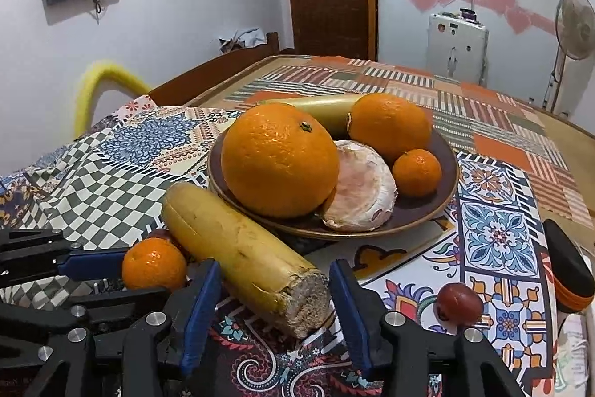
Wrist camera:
If you cropped rows off the bottom of the photo one at a time, which of the small smooth red-brown fruit at <457, 301> or the orange at <279, 158> would disappear first?
Answer: The small smooth red-brown fruit
Ranking the objects by how close they appear to the image's bottom edge, closest first, does the small smooth red-brown fruit at <457, 301> rank above the orange at <279, 158>?
Answer: Yes
If the frame were rotated by two half-turns, where would the small smooth red-brown fruit at <457, 301> sit relative to the orange at <279, 158>, right or left?
Answer: Right
To stop the small smooth red-brown fruit at <457, 301> from being pushed sideways into the orange at <279, 158>, which side of the small smooth red-brown fruit at <457, 301> should a stopper go on, right or left, as the camera sees it?
Answer: Left
To bring the fruit plate at <410, 212> to the middle of the view, should the image content be dragged left or right?
Answer: Left
Is the small smooth red-brown fruit at <457, 301> less likely than the orange at <279, 158> to fit entirely within the robot hand?
Answer: No
